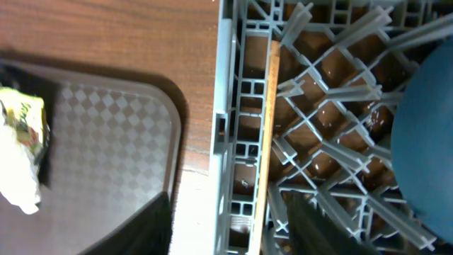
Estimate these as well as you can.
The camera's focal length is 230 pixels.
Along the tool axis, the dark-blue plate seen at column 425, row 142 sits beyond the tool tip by 7.3 cm.
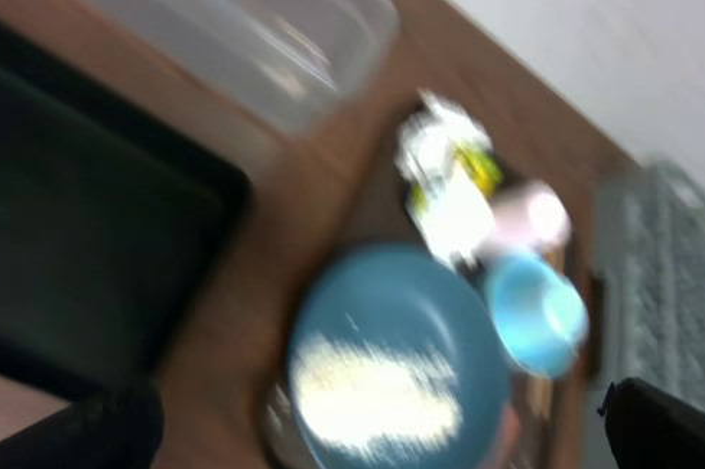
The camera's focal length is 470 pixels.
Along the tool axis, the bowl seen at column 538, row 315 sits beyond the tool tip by 27.7 cm.
